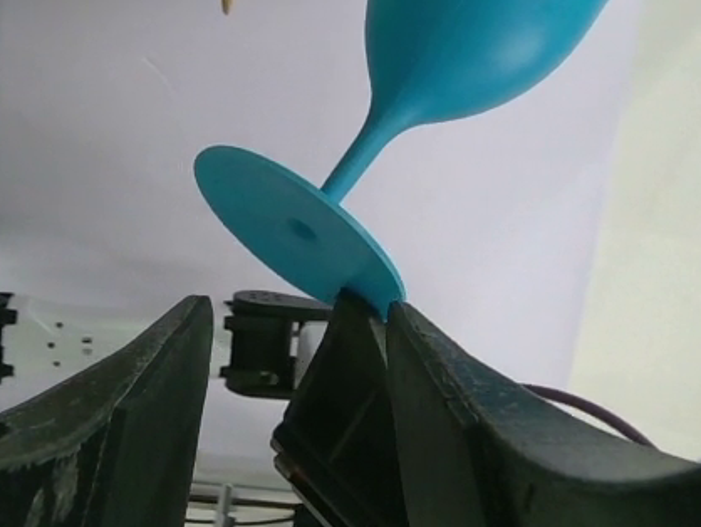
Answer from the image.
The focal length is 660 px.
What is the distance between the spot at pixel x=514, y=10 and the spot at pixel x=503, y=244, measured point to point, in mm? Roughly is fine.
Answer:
757 mm
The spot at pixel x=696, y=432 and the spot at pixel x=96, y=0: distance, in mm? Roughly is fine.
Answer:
I get 1061 mm.
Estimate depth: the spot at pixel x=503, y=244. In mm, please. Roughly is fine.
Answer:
The camera is 940 mm from the spot at pixel x=503, y=244.
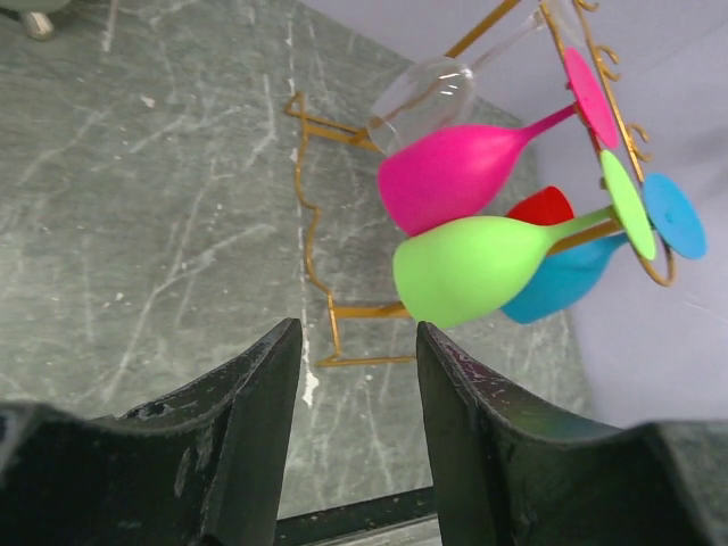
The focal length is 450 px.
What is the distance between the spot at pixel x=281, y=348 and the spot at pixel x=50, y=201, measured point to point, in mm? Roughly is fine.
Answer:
383 mm
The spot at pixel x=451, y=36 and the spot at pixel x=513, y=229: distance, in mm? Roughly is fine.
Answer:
I get 597 mm.
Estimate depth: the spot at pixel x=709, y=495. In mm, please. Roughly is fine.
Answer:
The camera is 32 mm from the spot at pixel x=709, y=495.
